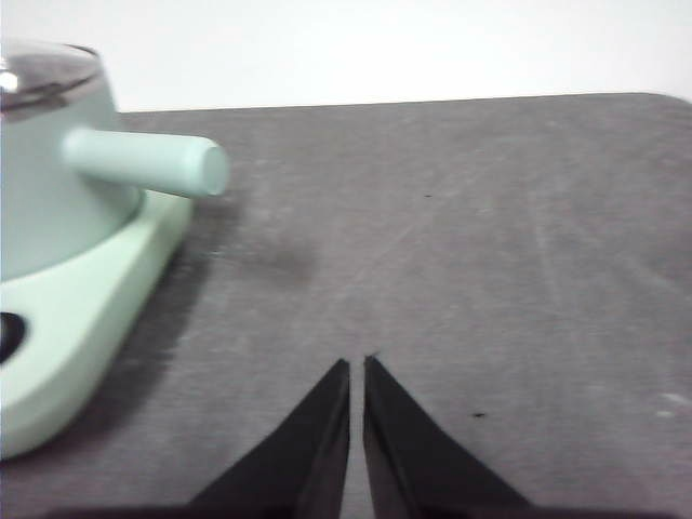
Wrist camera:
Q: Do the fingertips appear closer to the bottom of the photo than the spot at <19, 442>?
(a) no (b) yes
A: a
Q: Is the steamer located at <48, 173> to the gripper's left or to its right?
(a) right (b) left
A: b
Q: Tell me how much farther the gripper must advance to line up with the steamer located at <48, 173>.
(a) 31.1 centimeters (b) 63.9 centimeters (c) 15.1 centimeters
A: c
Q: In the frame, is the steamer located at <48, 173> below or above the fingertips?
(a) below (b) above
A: b
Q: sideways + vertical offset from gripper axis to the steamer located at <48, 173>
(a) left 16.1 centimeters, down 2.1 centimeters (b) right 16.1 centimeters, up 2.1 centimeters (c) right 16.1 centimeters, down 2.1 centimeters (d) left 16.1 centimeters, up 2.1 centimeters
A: d
